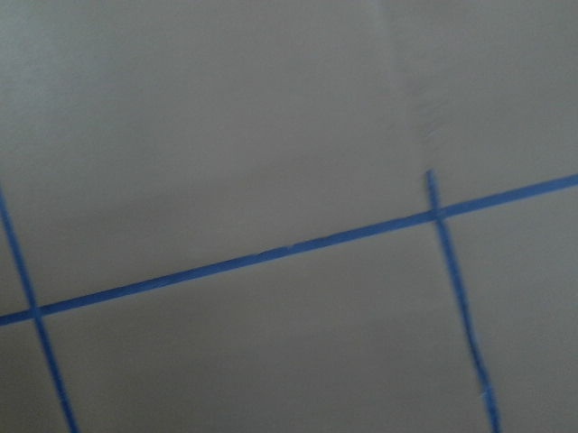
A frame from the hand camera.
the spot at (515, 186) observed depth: 35.7 cm.
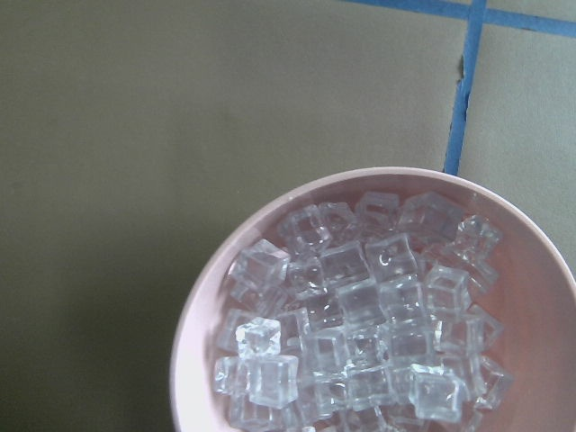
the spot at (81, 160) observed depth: 28.2 cm.
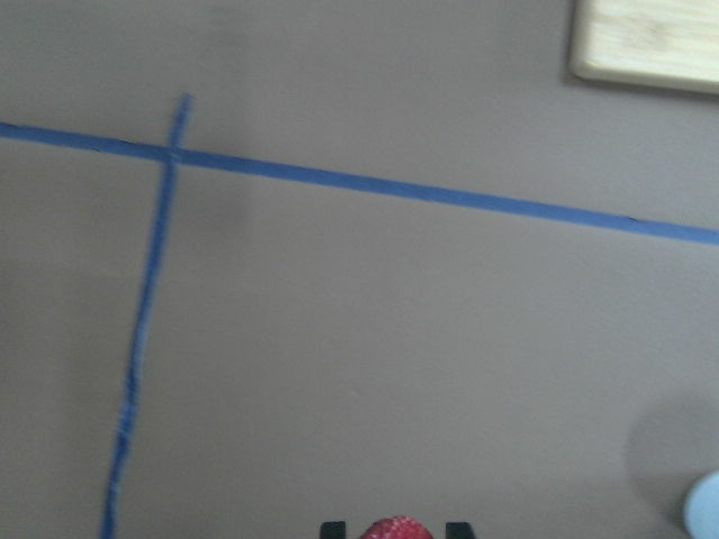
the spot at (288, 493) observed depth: 33.7 cm.
